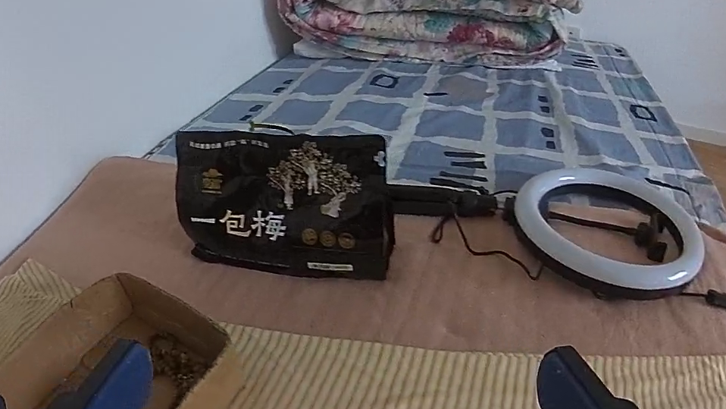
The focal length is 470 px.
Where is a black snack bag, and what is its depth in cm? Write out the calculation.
Location: (296, 205)
Edge pixels: (282, 272), (286, 134)
Size in pixels = sqrt((286 - 282)^2 + (272 - 134)^2) = 138 px
True size ≈ 14.8 cm
Distance = focal length * true size / size in pixels = 470 * 14.8 / 138 = 50.4 cm
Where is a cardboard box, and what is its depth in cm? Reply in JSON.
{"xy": [123, 304], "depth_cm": 43.6}
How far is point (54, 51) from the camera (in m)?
0.59
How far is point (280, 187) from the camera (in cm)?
47.6
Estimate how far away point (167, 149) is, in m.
0.82
